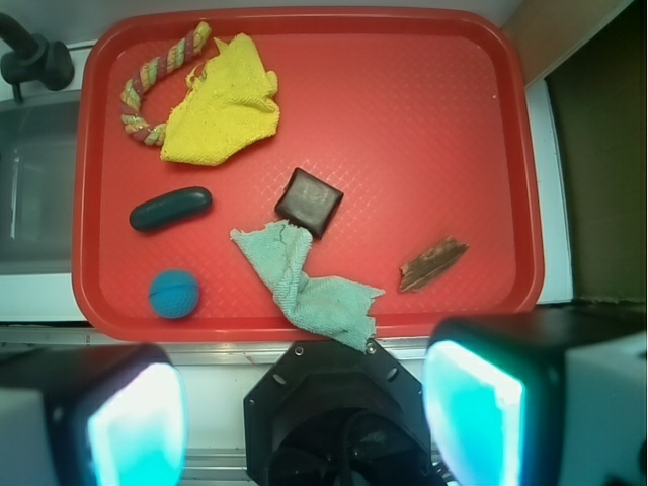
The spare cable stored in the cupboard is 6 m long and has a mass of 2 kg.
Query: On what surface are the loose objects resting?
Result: A red tray.
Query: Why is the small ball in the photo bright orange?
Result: The small ball is blue, not orange.
Query: Depth estimate for the yellow cloth at 221,106, please.
Result: Looks like 27.5 cm.
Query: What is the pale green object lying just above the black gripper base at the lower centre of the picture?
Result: It is a crumpled piece of cloth.
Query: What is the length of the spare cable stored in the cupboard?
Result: The spare cable is 6 m long.
